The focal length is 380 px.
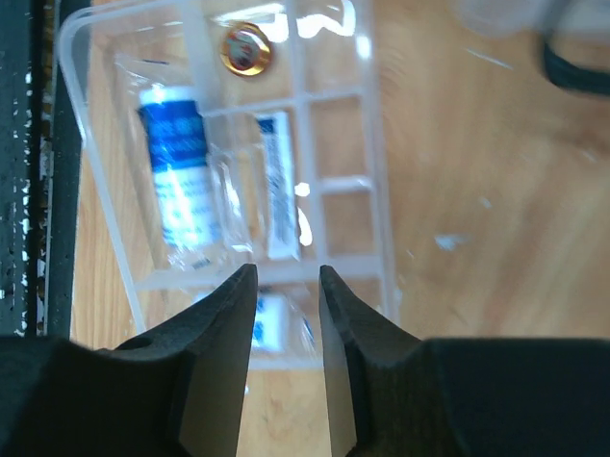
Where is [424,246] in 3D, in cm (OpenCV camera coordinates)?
(6.7, 1.0, 20.9)

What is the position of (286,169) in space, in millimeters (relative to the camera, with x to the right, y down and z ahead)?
(-10, -32, 207)

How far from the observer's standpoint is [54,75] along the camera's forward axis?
0.772 ft

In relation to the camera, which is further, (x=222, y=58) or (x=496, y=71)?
(x=222, y=58)

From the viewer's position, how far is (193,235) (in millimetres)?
199

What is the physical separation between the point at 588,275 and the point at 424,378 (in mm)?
213

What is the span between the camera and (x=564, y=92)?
176 millimetres

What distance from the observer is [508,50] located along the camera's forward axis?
0.17m

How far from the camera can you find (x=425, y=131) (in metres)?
0.19

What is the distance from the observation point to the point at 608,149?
0.587 feet

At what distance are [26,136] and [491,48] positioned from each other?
0.27 meters

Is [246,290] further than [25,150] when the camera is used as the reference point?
No

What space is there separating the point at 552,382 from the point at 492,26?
0.618ft

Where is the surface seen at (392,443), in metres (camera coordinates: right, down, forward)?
(0.012, 0.029, 0.050)

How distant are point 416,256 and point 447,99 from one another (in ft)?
0.28

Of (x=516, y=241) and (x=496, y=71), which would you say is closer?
(x=496, y=71)

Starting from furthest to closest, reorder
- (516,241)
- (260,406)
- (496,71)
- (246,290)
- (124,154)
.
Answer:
(260,406)
(124,154)
(516,241)
(496,71)
(246,290)

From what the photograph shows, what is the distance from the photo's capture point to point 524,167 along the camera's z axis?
18.8 cm

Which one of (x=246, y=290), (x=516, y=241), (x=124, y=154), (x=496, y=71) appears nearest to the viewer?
(x=246, y=290)

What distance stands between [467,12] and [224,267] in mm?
189

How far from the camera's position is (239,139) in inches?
8.26

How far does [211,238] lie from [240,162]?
46mm

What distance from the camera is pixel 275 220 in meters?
0.22
